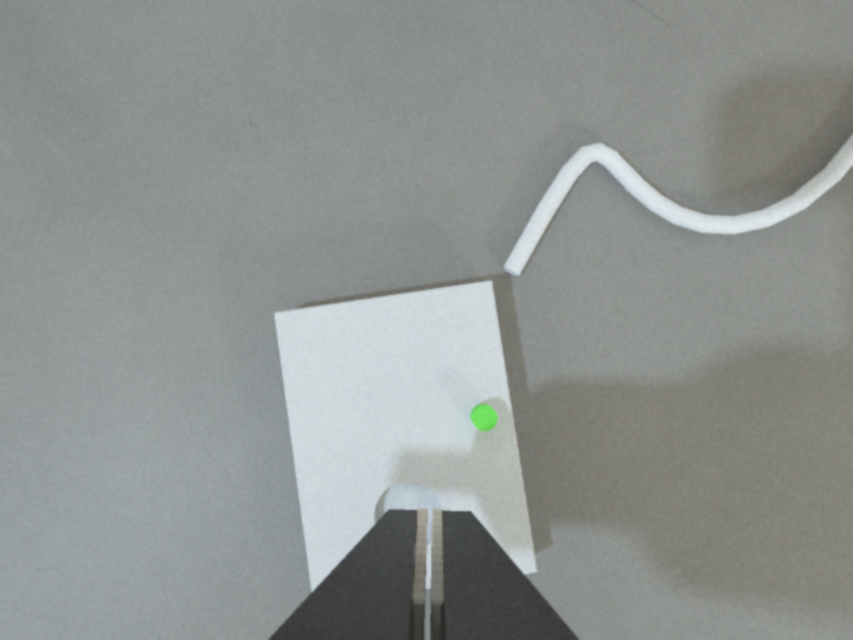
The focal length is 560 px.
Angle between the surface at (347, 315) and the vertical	90°
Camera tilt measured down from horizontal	87°
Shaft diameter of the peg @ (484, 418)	0.7 centimeters
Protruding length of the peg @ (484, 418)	0.6 centimeters
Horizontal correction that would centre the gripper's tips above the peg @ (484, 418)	2.8 centimeters
